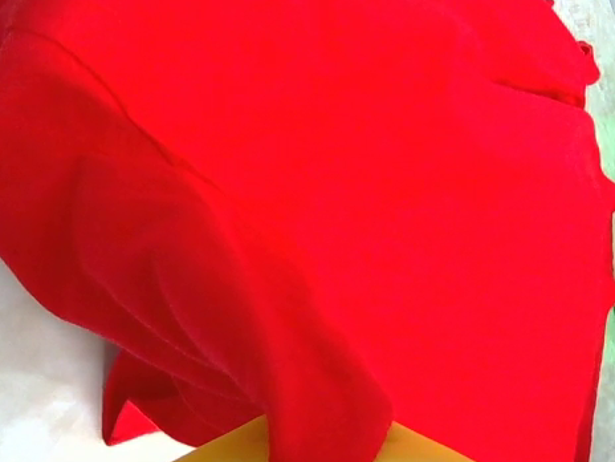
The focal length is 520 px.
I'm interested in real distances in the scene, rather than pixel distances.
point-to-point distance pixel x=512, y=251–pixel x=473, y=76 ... 4.6 inches
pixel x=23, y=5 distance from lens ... 5.7 inches
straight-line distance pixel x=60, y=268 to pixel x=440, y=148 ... 8.4 inches
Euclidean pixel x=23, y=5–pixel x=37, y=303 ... 3.3 inches
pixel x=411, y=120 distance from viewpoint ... 10.8 inches
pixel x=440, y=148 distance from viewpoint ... 11.4 inches
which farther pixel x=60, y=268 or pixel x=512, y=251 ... pixel x=512, y=251
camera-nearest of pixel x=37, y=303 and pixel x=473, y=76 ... pixel x=37, y=303
